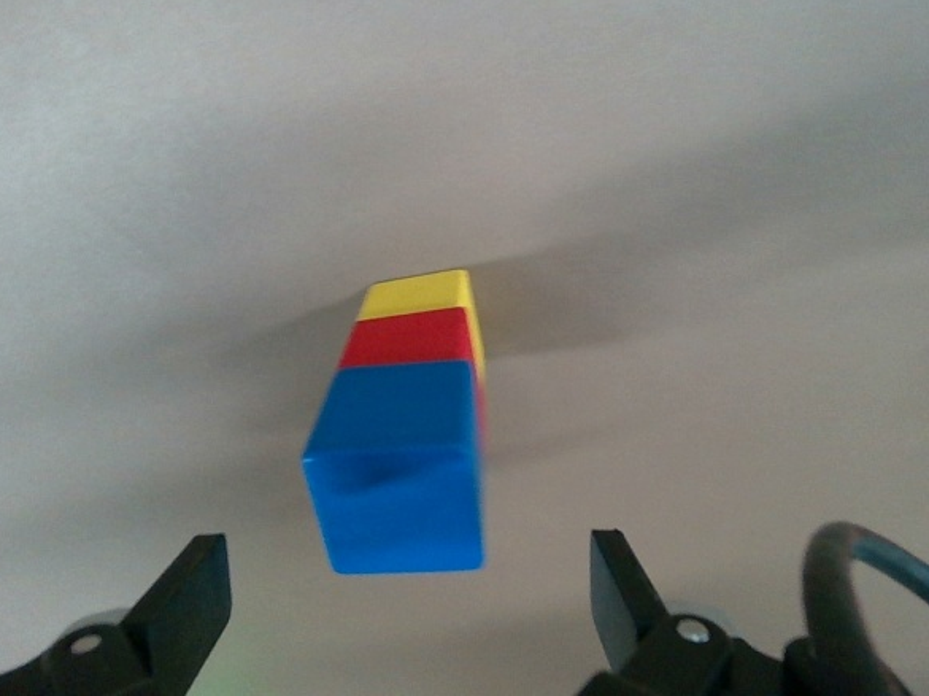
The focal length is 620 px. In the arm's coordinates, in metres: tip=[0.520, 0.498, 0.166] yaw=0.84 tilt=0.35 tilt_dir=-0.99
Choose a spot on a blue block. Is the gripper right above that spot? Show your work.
Blue block: at (391, 450)
Spot straight below the gripper: (417, 501)
Gap right in the image: about -0.007 m
Gap up in the image: about 0.017 m
Image right, in the arm's axes = (cos(yaw), sin(yaw)) = (cos(0.84), sin(0.84)) = (0.667, 0.745)
Image up, in the arm's axes = (-sin(yaw), cos(yaw)) = (-0.745, 0.667)
Move = gap right * image right + gap up * image up = -0.007 * (0.667, 0.745) + 0.017 * (-0.745, 0.667) = (-0.017, 0.006) m
Target = tip + move = (0.520, 0.498) + (-0.017, 0.006) = (0.503, 0.504) m
Distance to move = sqrt((-0.017)^2 + 0.006^2) = 0.018 m
Lined up (within 0.02 m)? 0.018 < 0.02, so yes
